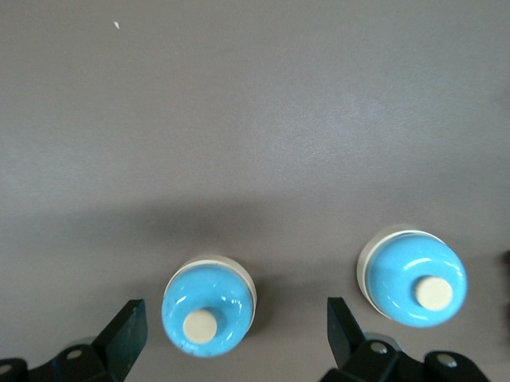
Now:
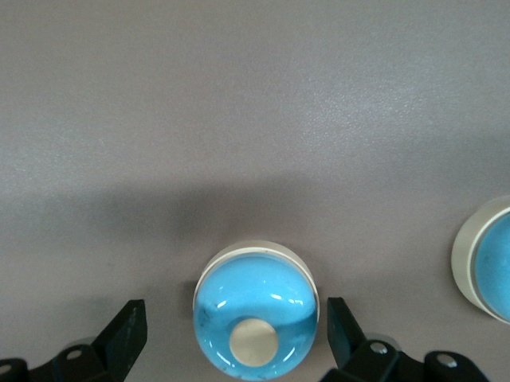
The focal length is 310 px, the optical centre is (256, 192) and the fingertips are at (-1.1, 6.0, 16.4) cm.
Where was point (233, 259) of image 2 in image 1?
[192, 268]
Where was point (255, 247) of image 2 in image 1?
[210, 260]
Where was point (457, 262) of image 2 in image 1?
[358, 273]
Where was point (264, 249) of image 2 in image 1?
[216, 261]
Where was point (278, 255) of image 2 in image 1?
[225, 267]
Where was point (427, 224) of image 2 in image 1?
[338, 245]
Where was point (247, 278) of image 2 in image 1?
[201, 282]
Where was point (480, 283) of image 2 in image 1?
[371, 290]
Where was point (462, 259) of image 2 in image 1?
[360, 271]
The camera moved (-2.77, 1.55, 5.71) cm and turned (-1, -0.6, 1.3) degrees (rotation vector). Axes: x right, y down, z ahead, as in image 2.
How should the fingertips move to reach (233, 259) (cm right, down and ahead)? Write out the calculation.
Same point in image 1: (192, 268)
Lens distortion: small
With the camera's turn undone = (192, 268) rotated by (1, 0.6, -1.3) degrees = (197, 264)
Shift in x = 197 - 233 = -36 px
Pixels from centre = 197 - 256 = -59 px
Depth = (focal length * move right - pixels from centre * move ahead) / shift = (310 * (-2.77) - (-59) * 5.71) / (-36) = (-858.7 - (-336.89)) / (-36) = -521.81 / (-36) = 14.5 cm
Right of the camera = (x - centre x) * depth / focal length = (233 - 256) * 14.5 / 310 = -1.1 cm
Down from the camera = (y - centre y) * depth / focal length = (259 - 192) * 14.5 / 310 = 3.1 cm
From the fingertips = (right, down, depth) - fingertips = (-1.1, 3.1, 14.5) - (-1.1, 6.0, 16.4) = (0.0, -2.9, -1.9) cm
Between the fingers? no
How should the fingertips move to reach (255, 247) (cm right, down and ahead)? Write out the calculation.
Same point in image 1: (210, 260)
Lens distortion: small
With the camera's turn undone = (210, 260) rotated by (1, 0.6, -1.3) degrees = (215, 255)
Shift in x = 215 - 255 = -40 px
Pixels from centre = 215 - 256 = -41 px
Depth = (focal length * move right - pixels from centre * move ahead) / shift = (310 * (-2.77) - (-41) * 5.71) / (-40) = (-858.7 - (-234.11)) / (-40) = -624.59 / (-40) = 15.6 cm
Right of the camera = (x - centre x) * depth / focal length = (255 - 256) * 15.6 / 310 = -0.1 cm
Down from the camera = (y - centre y) * depth / focal length = (247 - 192) * 15.6 / 310 = 2.8 cm
From the fingertips = (right, down, depth) - fingertips = (-0.1, 2.8, 15.6) - (-1.1, 6.0, 16.4) = (1.0, -3.2, -0.8) cm
Between the fingers? no
